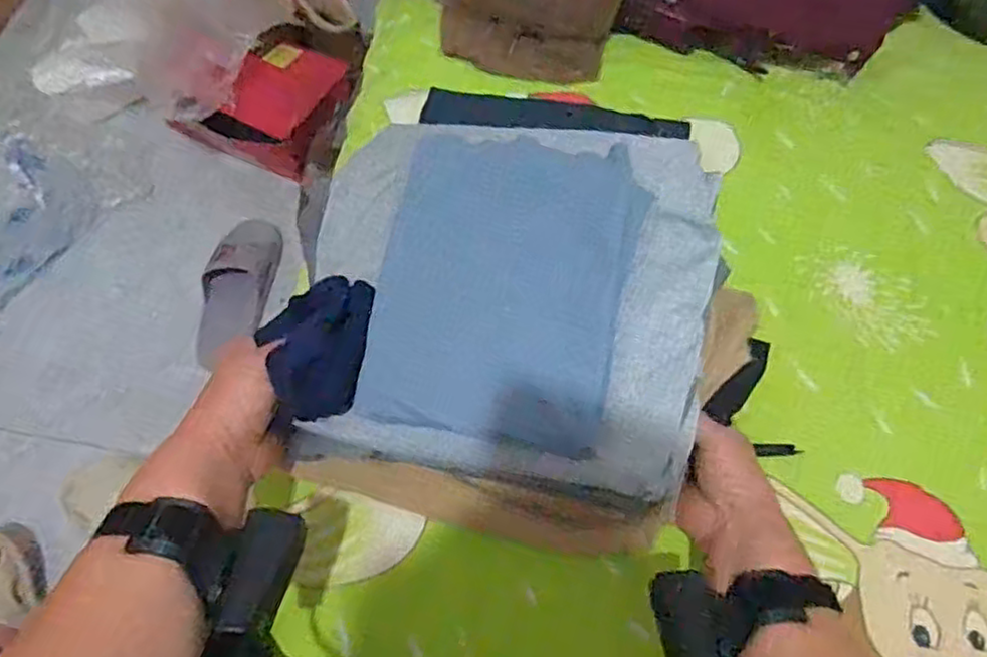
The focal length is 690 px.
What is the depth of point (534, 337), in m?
0.433
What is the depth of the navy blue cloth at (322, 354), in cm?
44.7
